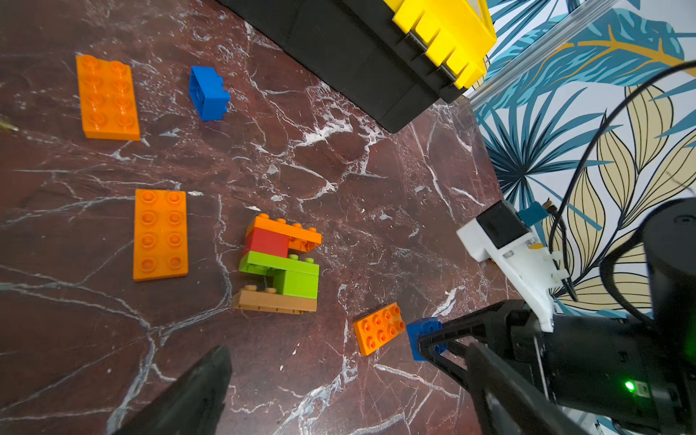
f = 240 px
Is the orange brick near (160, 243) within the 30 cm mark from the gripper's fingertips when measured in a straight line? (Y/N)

Y

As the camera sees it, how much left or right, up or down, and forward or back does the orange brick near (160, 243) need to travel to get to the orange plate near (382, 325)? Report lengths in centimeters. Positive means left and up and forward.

[-18.0, -9.5, 9.0]

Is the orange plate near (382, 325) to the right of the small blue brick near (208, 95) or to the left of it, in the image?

right

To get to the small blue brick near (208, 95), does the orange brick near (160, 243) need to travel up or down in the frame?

up

